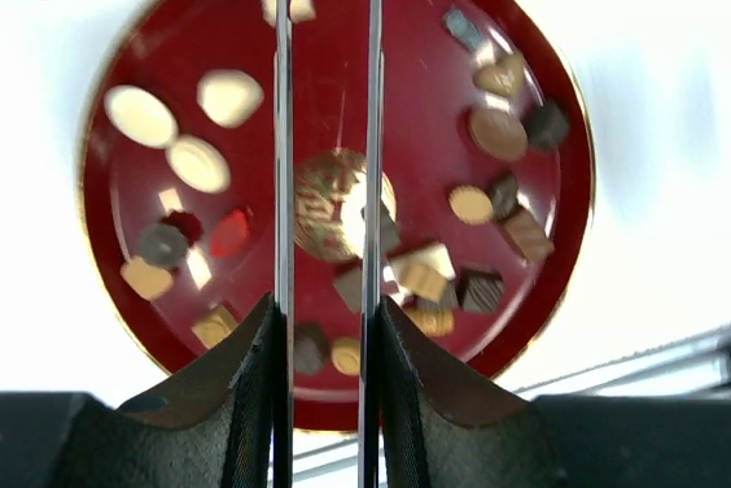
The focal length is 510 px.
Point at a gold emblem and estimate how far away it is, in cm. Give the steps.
Pixel: (329, 186)
Endpoints: (327, 260), (331, 151)
Apparent span = sqrt((331 - 327)^2 + (260 - 151)^2) = 109 px
True span: about 6.9 cm
Distance from the camera = focal length * true span / apparent span = 510 * 6.9 / 109 = 32.3 cm
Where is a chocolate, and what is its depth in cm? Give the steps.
Pixel: (546, 121)
Endpoints: (535, 106), (558, 147)
Apparent span = sqrt((558 - 535)^2 + (147 - 106)^2) = 47 px
True span: about 2.8 cm
Distance from the camera = focal length * true span / apparent span = 510 * 2.8 / 47 = 30.4 cm
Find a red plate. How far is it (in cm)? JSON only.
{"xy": [205, 26], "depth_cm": 28.6}
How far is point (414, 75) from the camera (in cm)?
29.7
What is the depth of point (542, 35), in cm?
27.2
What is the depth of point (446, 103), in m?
0.301
